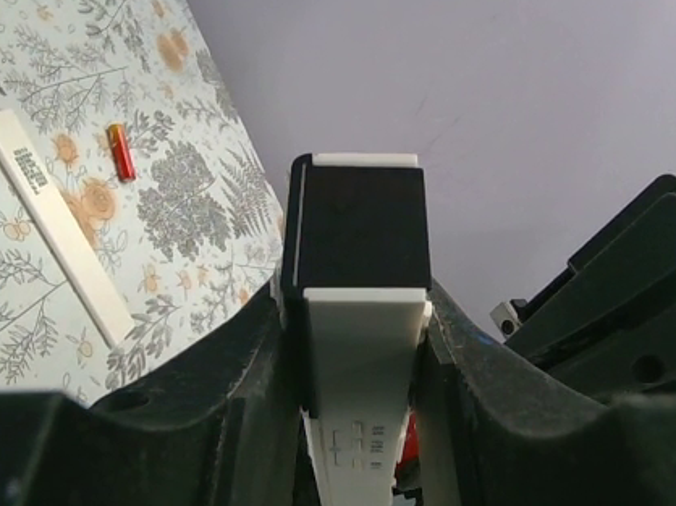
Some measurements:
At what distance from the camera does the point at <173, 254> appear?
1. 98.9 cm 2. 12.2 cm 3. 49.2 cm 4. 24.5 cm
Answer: 3. 49.2 cm
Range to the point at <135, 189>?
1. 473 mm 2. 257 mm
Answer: 1. 473 mm
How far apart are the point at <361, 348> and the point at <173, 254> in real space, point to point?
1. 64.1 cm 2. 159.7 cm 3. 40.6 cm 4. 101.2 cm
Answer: 3. 40.6 cm
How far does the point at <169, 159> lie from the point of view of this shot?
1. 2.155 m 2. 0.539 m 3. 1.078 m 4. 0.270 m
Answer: 2. 0.539 m
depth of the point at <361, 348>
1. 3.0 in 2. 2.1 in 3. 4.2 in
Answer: 3. 4.2 in
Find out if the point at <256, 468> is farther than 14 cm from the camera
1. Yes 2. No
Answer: 2. No
